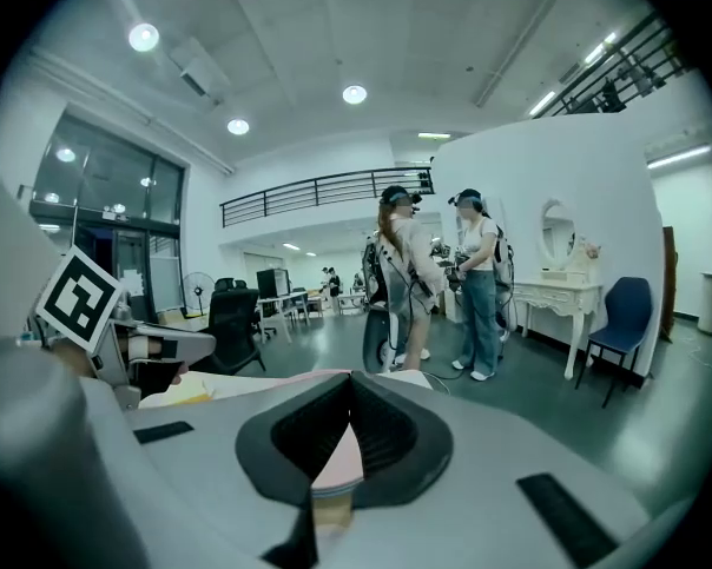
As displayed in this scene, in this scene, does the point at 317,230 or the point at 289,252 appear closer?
the point at 317,230

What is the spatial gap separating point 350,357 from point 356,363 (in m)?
0.18

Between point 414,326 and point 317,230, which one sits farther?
point 317,230

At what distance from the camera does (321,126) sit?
3958 millimetres

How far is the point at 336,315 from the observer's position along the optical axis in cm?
453.8

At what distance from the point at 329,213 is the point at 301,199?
0.93 meters

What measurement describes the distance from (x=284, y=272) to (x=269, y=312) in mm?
812

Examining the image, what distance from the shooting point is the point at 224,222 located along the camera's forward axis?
446.8cm

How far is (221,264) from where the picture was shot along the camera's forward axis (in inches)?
177.40

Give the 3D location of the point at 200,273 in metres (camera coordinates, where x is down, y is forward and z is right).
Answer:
(-0.240, 3.117, -3.335)

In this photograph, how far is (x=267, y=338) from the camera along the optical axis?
117.24 inches

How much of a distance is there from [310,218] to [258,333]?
2.95m

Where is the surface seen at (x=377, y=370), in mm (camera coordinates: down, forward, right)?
(570, 1112, 146)

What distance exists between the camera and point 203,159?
347.0 cm

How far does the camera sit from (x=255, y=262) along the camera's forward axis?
19.521 ft

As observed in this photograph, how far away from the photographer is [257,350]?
1296 millimetres

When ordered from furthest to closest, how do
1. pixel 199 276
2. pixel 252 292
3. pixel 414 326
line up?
pixel 199 276 > pixel 252 292 > pixel 414 326

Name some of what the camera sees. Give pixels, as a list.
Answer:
- pink plate (341, 461)
